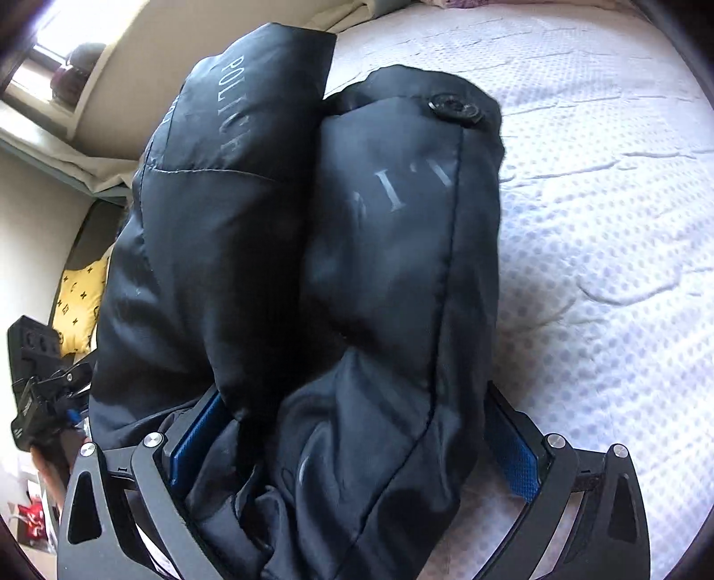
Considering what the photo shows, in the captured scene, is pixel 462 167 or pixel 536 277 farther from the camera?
pixel 536 277

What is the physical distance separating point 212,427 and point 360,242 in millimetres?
77

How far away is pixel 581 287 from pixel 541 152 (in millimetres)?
83

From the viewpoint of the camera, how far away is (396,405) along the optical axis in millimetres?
61

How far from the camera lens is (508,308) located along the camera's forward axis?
0.101 m

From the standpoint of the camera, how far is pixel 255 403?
8.6 centimetres

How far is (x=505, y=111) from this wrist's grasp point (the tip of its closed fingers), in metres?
0.196

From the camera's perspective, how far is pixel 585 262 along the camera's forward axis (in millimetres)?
87

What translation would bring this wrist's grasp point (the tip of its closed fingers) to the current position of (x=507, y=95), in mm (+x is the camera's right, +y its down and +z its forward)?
(111, -189, 3)

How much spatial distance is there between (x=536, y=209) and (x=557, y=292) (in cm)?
4.4

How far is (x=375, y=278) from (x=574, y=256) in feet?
0.322

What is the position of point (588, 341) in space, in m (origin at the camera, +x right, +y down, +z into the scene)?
(0.093, 0.014, 0.079)

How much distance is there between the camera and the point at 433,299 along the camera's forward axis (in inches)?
2.15

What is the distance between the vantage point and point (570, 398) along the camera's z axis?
76 millimetres

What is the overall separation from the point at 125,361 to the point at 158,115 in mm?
1025

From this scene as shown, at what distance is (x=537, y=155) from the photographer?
11.2cm

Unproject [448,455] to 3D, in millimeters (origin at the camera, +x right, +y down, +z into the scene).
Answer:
(23, 35, 55)

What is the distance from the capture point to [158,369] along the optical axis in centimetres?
9.4

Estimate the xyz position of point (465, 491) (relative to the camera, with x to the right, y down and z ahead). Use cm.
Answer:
(4.5, 7.4, 8.4)

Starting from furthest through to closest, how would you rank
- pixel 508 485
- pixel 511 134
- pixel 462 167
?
pixel 511 134
pixel 508 485
pixel 462 167

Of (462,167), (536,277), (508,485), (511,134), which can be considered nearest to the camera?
(462,167)

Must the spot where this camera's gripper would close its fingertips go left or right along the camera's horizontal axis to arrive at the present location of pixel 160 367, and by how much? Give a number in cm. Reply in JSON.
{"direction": "left", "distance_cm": 8.2}

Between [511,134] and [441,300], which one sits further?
[511,134]

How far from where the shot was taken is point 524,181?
0.370ft

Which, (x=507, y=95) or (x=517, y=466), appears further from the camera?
(x=507, y=95)

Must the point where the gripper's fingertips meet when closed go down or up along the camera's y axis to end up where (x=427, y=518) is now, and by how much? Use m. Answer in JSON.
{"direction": "down", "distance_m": 0.018}
